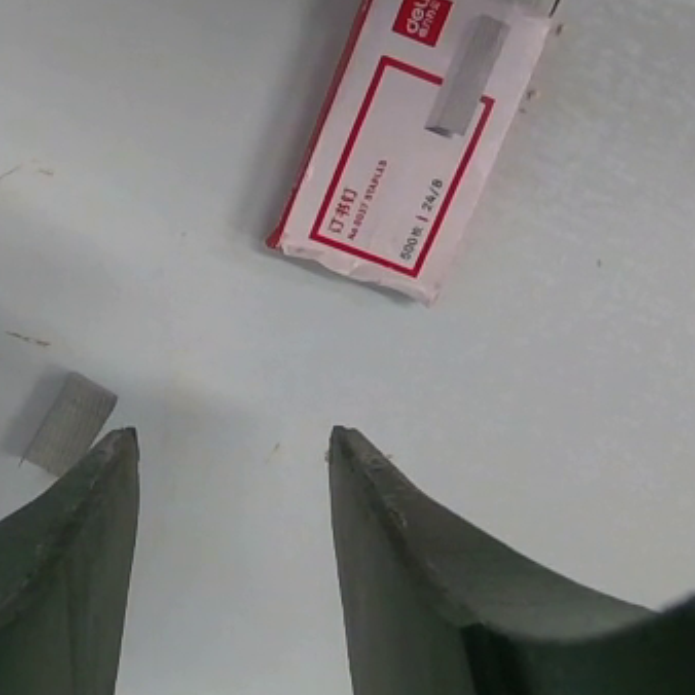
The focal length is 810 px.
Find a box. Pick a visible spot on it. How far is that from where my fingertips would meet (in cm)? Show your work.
Where the fingertips would meet: at (231, 418), depth ≈ 14.9 cm
Box: at (443, 54), depth ≈ 16.6 cm
Ahead = object depth - fingertip depth = 16.6 - 14.9 = 1.7 cm
Right of the fingertips ≈ 4.4 cm
Down from the fingertips ≈ -7.3 cm
Distance = √(ahead² + right² + down²) = √(1.7² + 4.4² + (-7.3)²) = 8.7 cm
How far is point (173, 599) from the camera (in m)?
0.208
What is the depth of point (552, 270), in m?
0.190
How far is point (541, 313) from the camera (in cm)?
19.3
